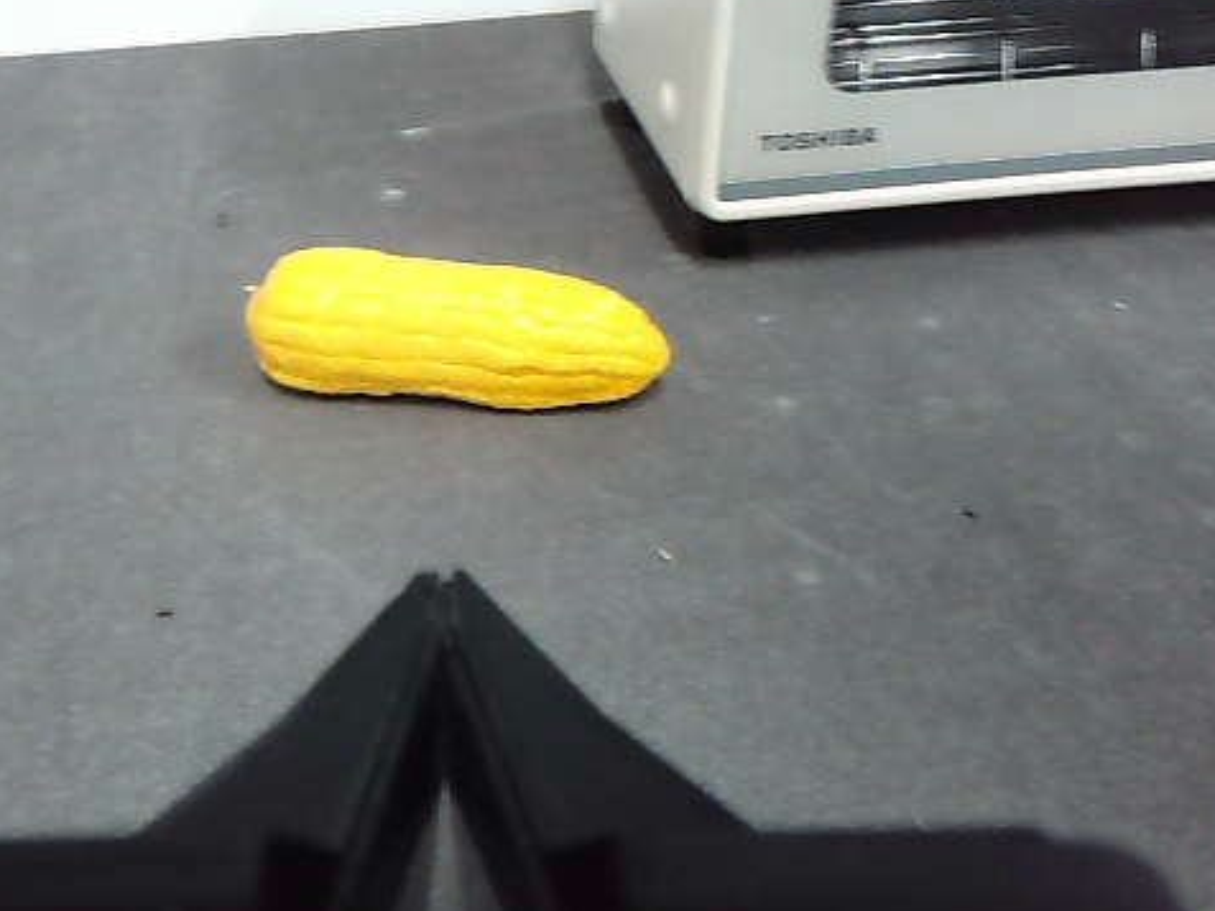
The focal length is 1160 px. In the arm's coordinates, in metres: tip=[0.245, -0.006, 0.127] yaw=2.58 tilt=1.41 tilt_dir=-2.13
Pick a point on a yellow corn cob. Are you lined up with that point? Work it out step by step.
Yellow corn cob: pixel (345, 317)
Going straight down, the gripper lands: below the image
Error right in the image ≈ -0.033 m
Error up in the image ≈ 0.229 m
Image right, in the arm's axes = (cos(yaw), sin(yaw)) = (cos(2.58), sin(2.58)) = (-0.846, 0.533)
Image up, in the arm's axes = (-sin(yaw), cos(yaw)) = (-0.533, -0.846)
Move = error right × image right + error up × image up = -0.033 × (-0.846, 0.533) + 0.229 × (-0.533, -0.846) = (-0.094, -0.211) m
Target = tip + move = (0.245, -0.006) + (-0.094, -0.211) = (0.151, -0.217) m
Length of the move = √((-0.094)² + (-0.211)²) = 0.231 m
Lined up (within 0.02 m)? 0.231 ≥ 0.02, so no
